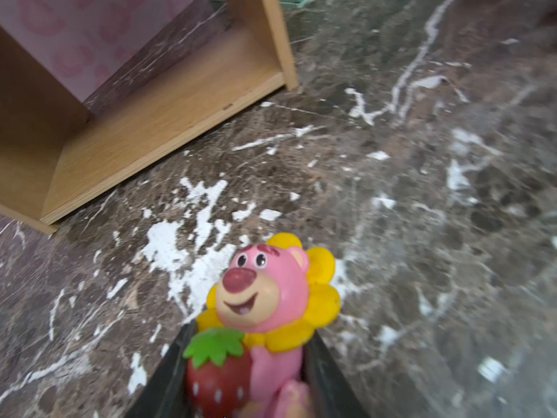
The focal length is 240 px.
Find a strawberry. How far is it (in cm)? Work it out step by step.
Pixel: (217, 376)
Opposite edges: (186, 372), (250, 372)
Span in the image = 250 - 186 = 64 px
Actual span: about 1.8 cm
Distance from the camera = focal length * actual span / span in the image = 240 * 1.8 / 64 = 6.8 cm
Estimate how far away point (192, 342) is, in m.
0.074
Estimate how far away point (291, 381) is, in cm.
7.4
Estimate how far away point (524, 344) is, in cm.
10.2
